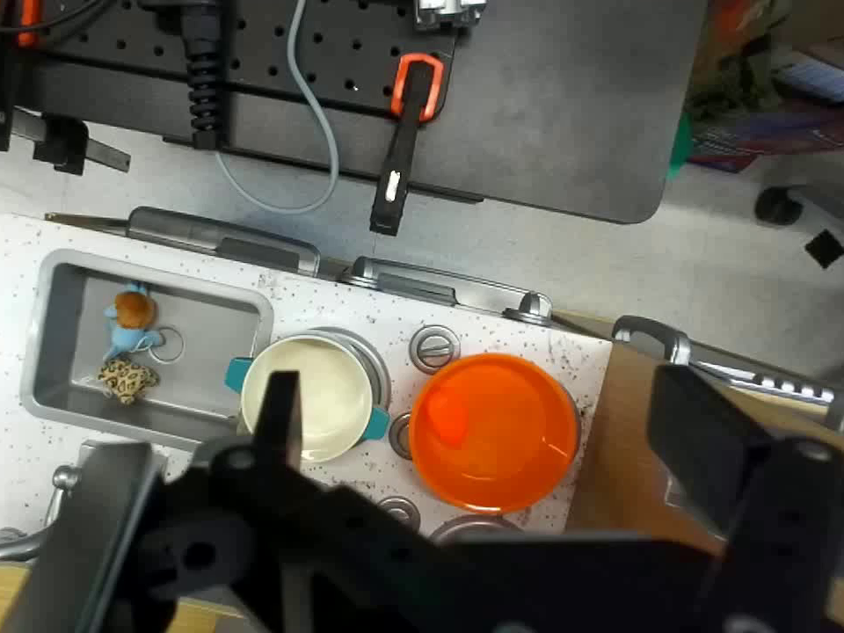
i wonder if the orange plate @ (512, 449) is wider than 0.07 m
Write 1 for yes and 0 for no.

1

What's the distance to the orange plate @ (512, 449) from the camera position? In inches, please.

26.5 in

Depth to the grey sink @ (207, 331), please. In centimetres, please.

74.4 cm

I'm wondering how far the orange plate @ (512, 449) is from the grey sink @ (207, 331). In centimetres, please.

36.4 cm

